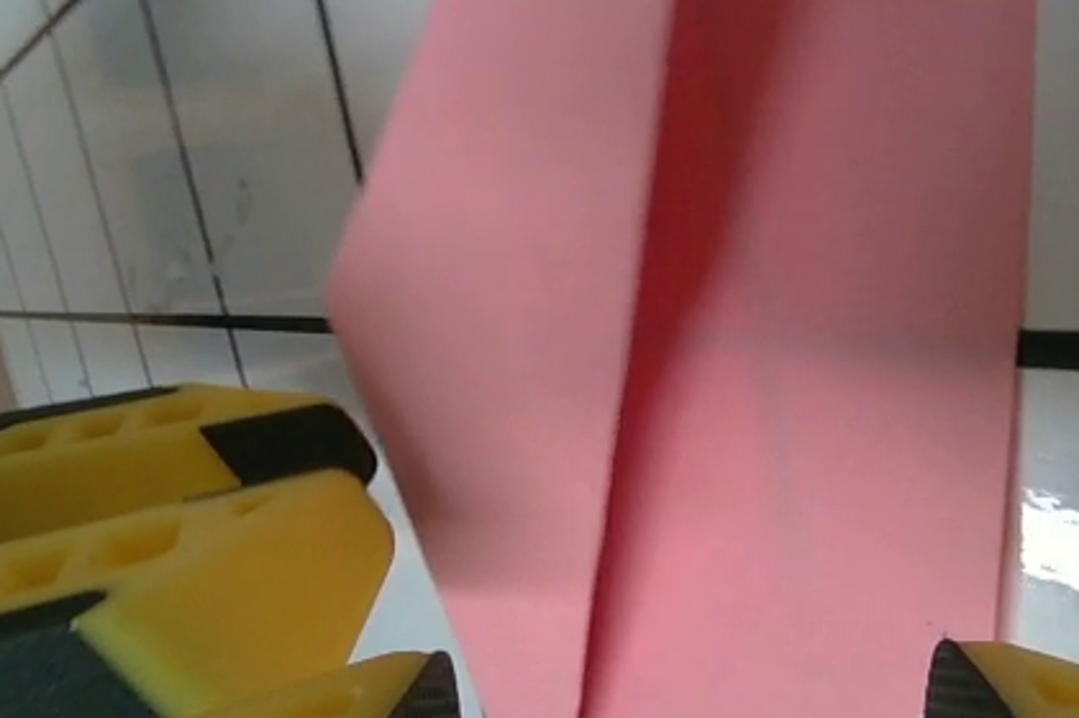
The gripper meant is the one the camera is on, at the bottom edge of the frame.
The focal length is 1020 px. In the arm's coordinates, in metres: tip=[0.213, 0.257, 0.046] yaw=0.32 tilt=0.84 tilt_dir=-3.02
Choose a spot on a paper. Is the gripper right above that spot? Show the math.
Paper: pixel (680, 280)
Going straight down, the gripper lands at: (924, 552)
Gap right in the image: about -0.038 m
Gap up in the image: about 0.026 m
Image right, in the arm's axes = (cos(yaw), sin(yaw)) = (cos(0.32), sin(0.32)) = (0.949, 0.315)
Image up, in the arm's axes = (-sin(yaw), cos(yaw)) = (-0.315, 0.949)
Move = gap right * image right + gap up * image up = -0.038 * (0.949, 0.315) + 0.026 * (-0.315, 0.949) = (-0.044, 0.013) m
Goal = tip + move = (0.213, 0.257) + (-0.044, 0.013) = (0.169, 0.270) m
Length of the move = sqrt((-0.044)^2 + 0.013^2) = 0.046 m
Lined up (within 0.02 m)? 0.046 >= 0.02, so no
